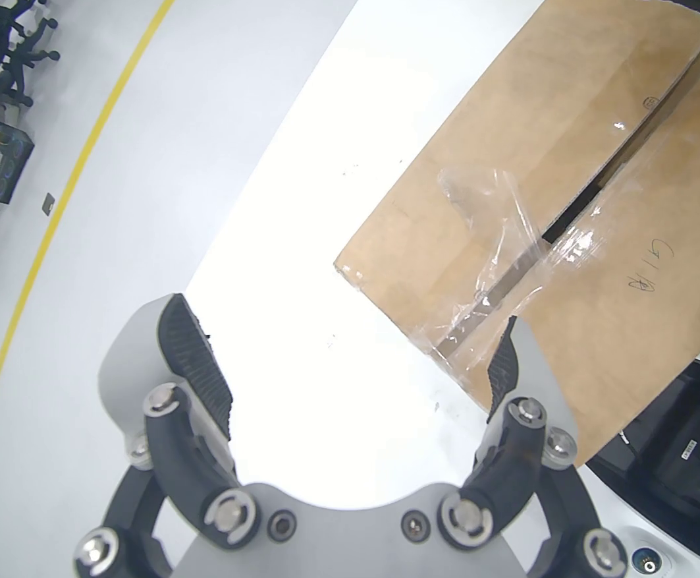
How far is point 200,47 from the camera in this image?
1495mm

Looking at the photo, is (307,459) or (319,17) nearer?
(307,459)

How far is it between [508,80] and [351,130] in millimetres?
267

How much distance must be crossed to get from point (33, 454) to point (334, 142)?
2537 millimetres

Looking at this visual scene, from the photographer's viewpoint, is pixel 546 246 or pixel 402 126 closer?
pixel 546 246

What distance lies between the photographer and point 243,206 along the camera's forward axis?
0.526 meters

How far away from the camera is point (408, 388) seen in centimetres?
41.0

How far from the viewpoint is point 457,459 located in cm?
38.1

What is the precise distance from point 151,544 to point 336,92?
0.552 metres

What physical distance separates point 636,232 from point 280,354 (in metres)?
0.432

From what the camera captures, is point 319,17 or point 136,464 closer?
point 136,464

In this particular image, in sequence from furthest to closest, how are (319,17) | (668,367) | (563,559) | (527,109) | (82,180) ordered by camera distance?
(82,180)
(319,17)
(527,109)
(668,367)
(563,559)

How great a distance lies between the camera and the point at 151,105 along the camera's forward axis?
1.575 meters

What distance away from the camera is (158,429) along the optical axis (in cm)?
7.1

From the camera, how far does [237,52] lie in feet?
4.620

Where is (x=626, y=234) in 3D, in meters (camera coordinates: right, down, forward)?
(0.186, -0.037, 0.203)

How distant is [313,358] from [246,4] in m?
1.747

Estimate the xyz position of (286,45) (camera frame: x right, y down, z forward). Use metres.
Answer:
(-0.263, -1.011, 1.314)

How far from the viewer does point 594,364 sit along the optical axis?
0.204 metres

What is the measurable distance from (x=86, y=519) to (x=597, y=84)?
2431mm

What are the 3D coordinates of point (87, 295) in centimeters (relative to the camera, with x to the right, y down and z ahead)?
(-139.1, 3.3, 162.1)

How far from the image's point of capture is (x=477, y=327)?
0.237m

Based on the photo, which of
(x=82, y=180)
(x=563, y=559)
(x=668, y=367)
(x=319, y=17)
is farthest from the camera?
(x=82, y=180)
